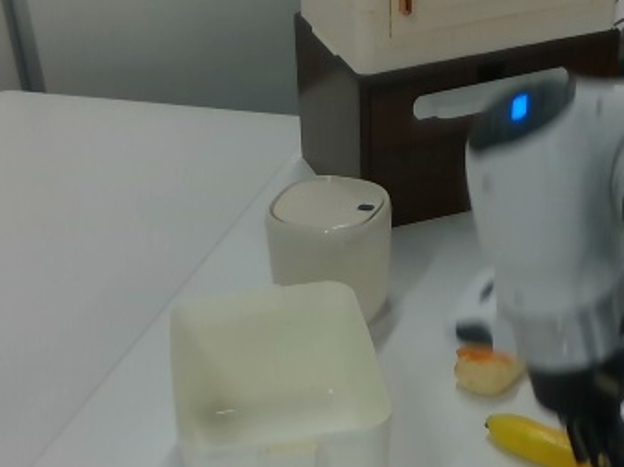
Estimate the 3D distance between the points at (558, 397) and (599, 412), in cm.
3.1
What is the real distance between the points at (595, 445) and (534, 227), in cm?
20.3
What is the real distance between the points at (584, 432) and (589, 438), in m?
0.006
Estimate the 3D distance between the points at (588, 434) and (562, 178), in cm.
22.8
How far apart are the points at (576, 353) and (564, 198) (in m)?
0.120
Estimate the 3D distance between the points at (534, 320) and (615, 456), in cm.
12.0
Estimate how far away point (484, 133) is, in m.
0.697
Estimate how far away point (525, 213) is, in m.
0.694
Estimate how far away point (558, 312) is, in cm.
74.0
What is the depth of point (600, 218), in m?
0.709
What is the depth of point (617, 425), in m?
0.806
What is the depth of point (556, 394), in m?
0.798
